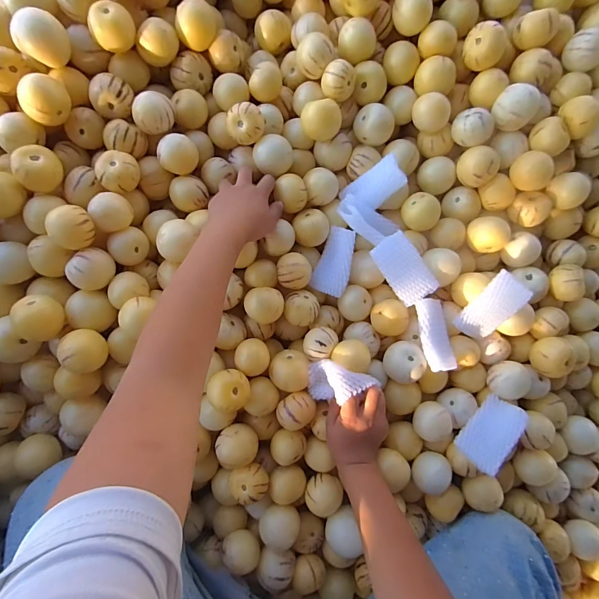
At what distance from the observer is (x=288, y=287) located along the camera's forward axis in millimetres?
520

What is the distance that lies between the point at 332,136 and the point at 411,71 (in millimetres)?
158

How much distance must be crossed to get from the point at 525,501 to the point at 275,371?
1.406ft

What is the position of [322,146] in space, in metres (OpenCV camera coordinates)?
(0.036, -0.235, 0.552)

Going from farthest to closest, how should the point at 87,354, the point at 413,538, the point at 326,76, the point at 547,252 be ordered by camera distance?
the point at 547,252
the point at 326,76
the point at 87,354
the point at 413,538

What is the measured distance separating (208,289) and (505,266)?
48.0 cm

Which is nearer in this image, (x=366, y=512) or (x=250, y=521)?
(x=366, y=512)

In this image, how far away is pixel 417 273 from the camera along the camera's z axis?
516mm

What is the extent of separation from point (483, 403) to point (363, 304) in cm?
22.5

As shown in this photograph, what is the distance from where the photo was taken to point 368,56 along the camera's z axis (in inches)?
20.80

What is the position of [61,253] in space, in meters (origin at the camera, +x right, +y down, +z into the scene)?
(-0.304, -0.059, 0.458)

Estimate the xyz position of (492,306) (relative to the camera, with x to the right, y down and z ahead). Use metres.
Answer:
(0.271, 0.010, 0.502)

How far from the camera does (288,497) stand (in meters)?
0.515

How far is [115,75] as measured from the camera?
0.498 metres

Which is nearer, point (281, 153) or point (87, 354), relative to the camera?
point (87, 354)

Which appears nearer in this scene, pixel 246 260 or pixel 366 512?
pixel 366 512

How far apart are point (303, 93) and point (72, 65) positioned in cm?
31.3

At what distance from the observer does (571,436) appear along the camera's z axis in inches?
21.48

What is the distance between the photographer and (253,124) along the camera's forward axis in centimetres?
49.5

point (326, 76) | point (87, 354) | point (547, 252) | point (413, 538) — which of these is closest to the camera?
point (413, 538)

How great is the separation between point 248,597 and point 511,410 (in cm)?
45.3

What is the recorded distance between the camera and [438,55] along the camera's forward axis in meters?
0.524

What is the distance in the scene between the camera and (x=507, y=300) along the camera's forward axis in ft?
1.616
